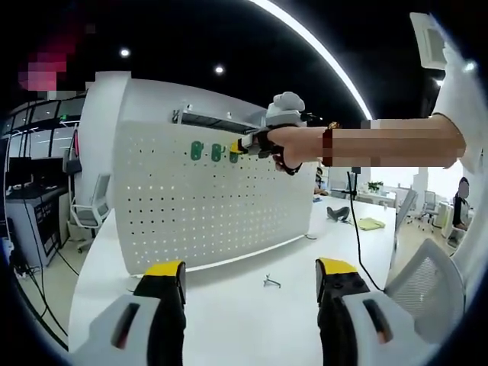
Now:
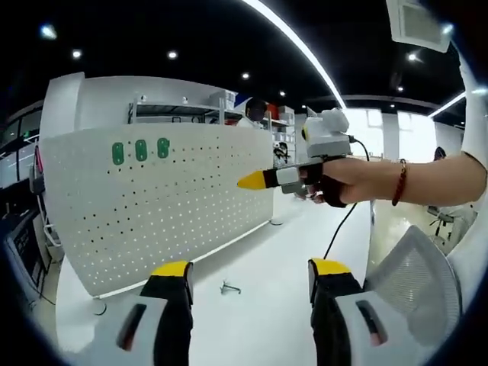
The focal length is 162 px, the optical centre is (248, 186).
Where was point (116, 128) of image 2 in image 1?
[195, 130]
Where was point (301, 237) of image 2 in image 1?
[332, 250]
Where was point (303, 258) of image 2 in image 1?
hidden
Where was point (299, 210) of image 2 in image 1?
[331, 228]
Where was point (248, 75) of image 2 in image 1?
hidden
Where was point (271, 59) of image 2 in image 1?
[311, 82]
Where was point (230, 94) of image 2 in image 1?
hidden
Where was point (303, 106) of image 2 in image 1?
hidden
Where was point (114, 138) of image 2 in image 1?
[193, 138]
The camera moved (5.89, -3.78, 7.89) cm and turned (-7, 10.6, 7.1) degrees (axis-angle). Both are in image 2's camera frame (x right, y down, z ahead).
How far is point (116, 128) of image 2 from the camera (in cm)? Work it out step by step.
In image 1: (195, 130)
Lens distortion: too large to triangulate
Depth ≈ 22.3 cm
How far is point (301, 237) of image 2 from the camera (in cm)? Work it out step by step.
In image 1: (332, 250)
Lens distortion: too large to triangulate
Depth ≈ 52.7 cm
